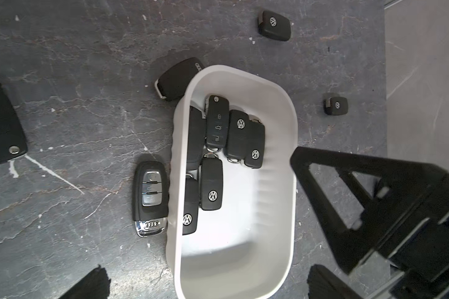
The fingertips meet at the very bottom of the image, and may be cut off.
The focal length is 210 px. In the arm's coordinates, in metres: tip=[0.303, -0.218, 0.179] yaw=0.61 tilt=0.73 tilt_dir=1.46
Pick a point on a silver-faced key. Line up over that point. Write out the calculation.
Silver-faced key: at (151, 198)
Where the gripper would land: (137, 220)
Gap right in the picture ≈ 0.014 m
Gap up in the picture ≈ 0.021 m
Picture right, in the arm's axes = (cos(yaw), sin(yaw)) = (cos(0.61), sin(0.61)) = (0.820, 0.573)
Picture up, in the arm's axes = (-sin(yaw), cos(yaw)) = (-0.573, 0.820)
Move = gap right × picture right + gap up × picture up = 0.014 × (0.820, 0.573) + 0.021 × (-0.573, 0.820) = (-0.001, 0.025) m
Goal = tip + move = (0.303, -0.218) + (-0.001, 0.025) = (0.302, -0.193) m
Length of the move = √((-0.001)² + 0.025²) = 0.025 m
Lined up before moving (within 0.02 m)? 0.025 ≥ 0.02, so no
